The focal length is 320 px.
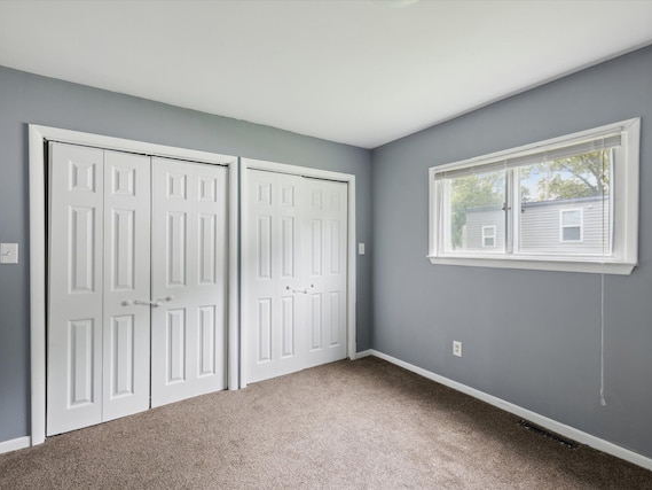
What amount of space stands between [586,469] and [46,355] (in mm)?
3434

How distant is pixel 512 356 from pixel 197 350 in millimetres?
2557

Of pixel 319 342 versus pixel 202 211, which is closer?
pixel 202 211

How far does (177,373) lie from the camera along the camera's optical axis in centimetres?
265

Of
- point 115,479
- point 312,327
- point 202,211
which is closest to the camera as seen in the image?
point 115,479

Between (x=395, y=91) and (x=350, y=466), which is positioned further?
(x=395, y=91)

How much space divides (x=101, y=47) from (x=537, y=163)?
117 inches

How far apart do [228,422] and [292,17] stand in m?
2.61

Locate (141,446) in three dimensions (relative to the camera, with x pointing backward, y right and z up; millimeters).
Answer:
(-2072, -1189, -1302)

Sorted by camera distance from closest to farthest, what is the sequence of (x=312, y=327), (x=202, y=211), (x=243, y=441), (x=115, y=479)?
(x=115, y=479) < (x=243, y=441) < (x=202, y=211) < (x=312, y=327)

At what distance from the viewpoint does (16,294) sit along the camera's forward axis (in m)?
2.07

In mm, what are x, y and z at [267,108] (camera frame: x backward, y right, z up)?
(-2679, -487, 1137)

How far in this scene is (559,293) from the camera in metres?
2.20

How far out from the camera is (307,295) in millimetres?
3374

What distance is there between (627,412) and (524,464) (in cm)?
70

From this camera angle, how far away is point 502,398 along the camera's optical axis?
253 centimetres

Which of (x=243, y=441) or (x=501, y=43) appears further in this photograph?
(x=243, y=441)

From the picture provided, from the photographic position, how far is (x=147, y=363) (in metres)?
2.52

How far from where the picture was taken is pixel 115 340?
2.40 m

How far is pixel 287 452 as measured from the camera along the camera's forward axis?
2018mm

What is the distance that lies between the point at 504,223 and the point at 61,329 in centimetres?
338

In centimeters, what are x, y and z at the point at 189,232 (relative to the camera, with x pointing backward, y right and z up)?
(-271, -115, 10)

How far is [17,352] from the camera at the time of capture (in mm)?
2071
